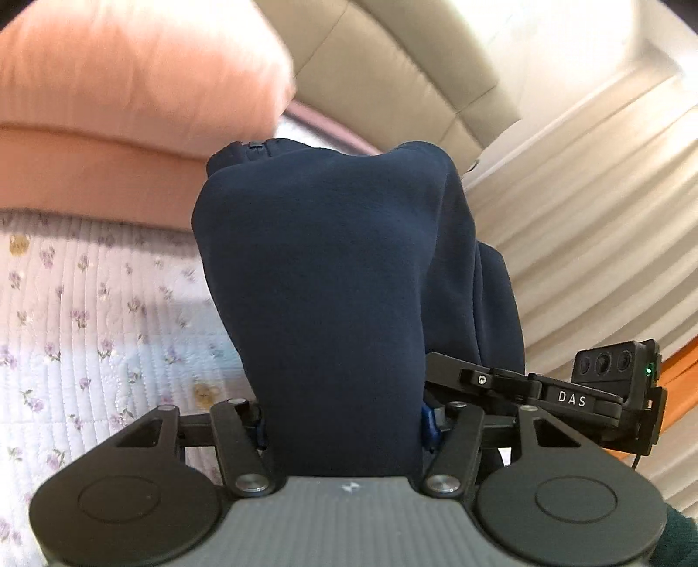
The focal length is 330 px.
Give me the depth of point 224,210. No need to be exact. About 11 centimetres.
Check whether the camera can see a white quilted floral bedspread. Yes.
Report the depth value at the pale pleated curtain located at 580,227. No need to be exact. About 142 centimetres.
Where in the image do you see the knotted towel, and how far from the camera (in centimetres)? I can't find the knotted towel in this picture.
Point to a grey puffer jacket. The camera can't see the grey puffer jacket from here.
